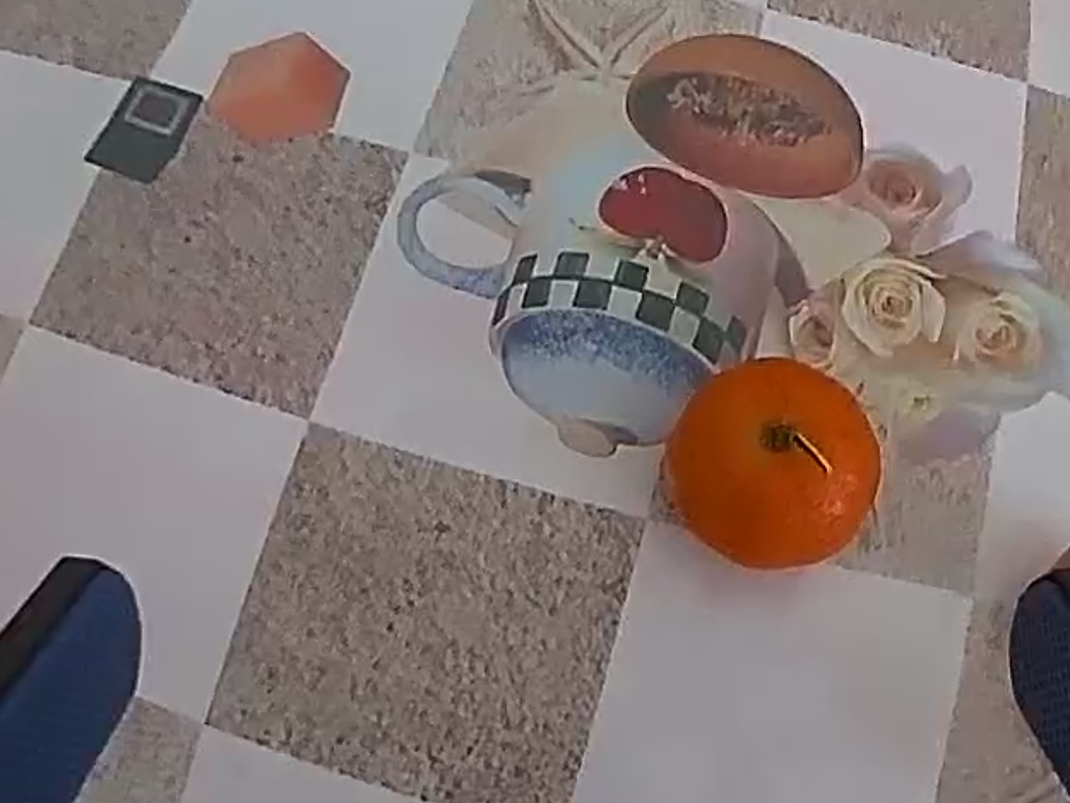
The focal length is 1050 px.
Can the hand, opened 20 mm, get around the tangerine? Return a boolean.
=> false
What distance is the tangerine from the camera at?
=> 172 mm or so.
